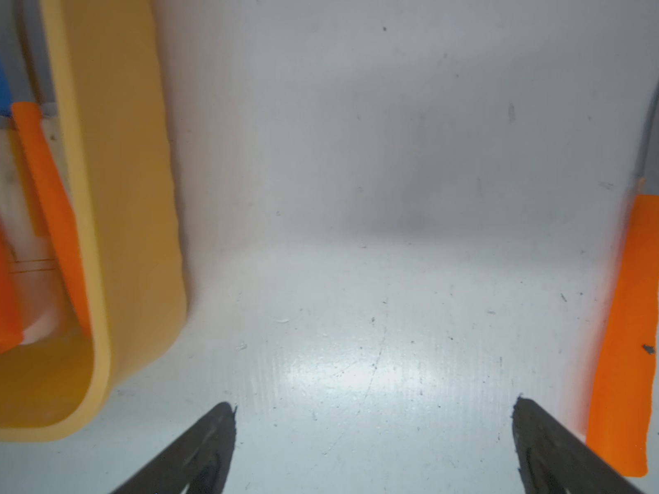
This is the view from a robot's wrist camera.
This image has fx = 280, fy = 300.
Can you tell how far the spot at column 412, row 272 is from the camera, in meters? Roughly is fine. The camera is 0.17 m from the spot at column 412, row 272.
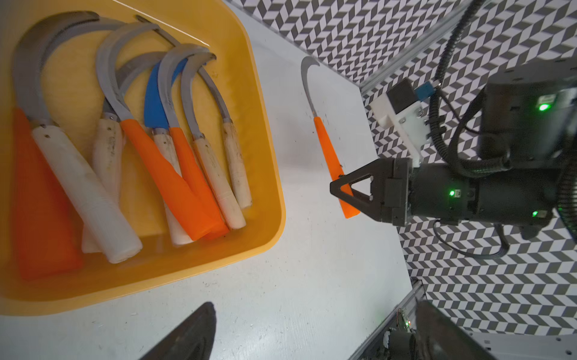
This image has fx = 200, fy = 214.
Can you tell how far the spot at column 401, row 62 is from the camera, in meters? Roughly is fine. The camera is 0.69 m from the spot at column 401, row 62.
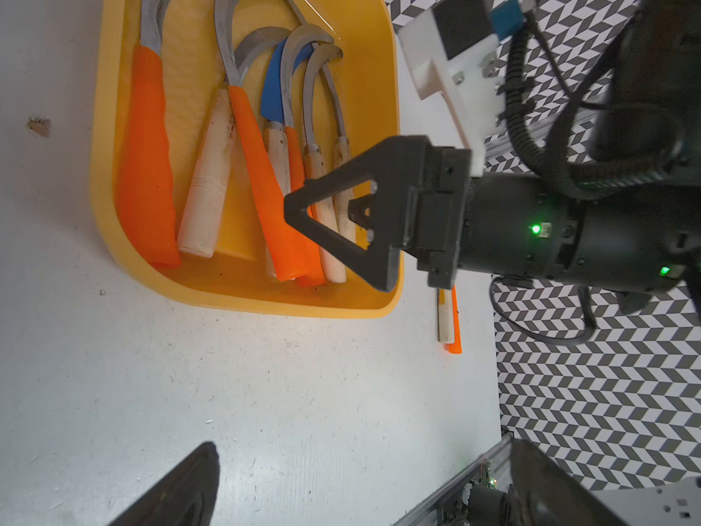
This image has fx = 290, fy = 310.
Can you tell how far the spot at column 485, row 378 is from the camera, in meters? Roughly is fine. The camera is 0.64 m from the spot at column 485, row 378.
